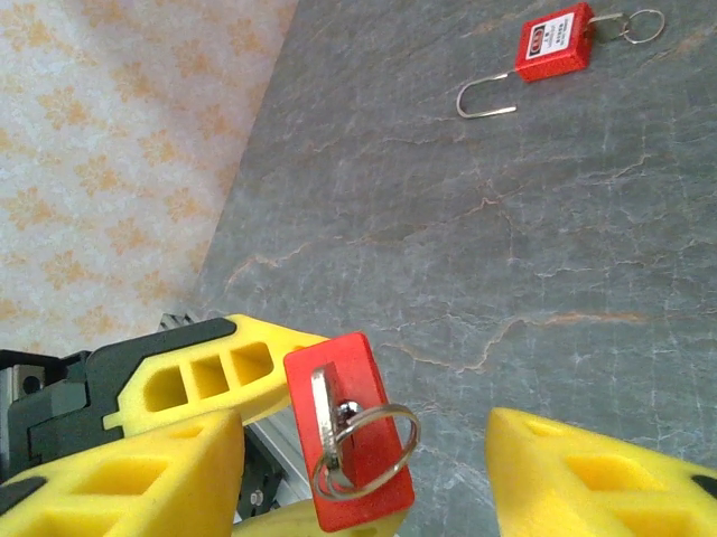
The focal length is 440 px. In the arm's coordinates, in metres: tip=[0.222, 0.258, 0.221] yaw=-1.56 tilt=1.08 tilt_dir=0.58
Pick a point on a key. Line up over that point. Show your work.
Key: pixel (323, 412)
Spot straight below the gripper: (364, 429)
Offset right in the picture ≈ 0.000 m
Offset up in the picture ≈ 0.003 m
Picture right, in the arm's axes = (cos(yaw), sin(yaw)) = (cos(-1.56), sin(-1.56)) = (0.011, -1.000)
Picture up, in the arm's axes = (-sin(yaw), cos(yaw)) = (1.000, 0.011)
Move = offset right × picture right + offset up × picture up = 0.000 × (0.011, -1.000) + 0.003 × (1.000, 0.011) = (0.003, 0.000) m
New position = tip + move = (0.222, 0.258) + (0.003, 0.000) = (0.225, 0.258) m
Length of the move = √(0.003² + 0.000²) = 0.003 m
Already lined up (within 0.02 m)? 0.003 < 0.02, so yes
